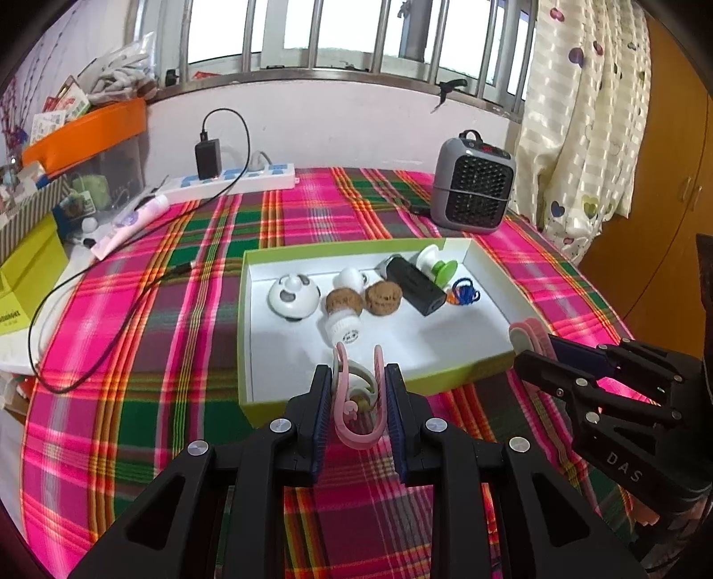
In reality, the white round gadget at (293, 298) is 1.6 inches wide.
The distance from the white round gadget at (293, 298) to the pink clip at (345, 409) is 4.9 inches.
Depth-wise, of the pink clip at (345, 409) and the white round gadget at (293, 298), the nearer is the pink clip.
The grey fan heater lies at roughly 12.1 inches from the camera.
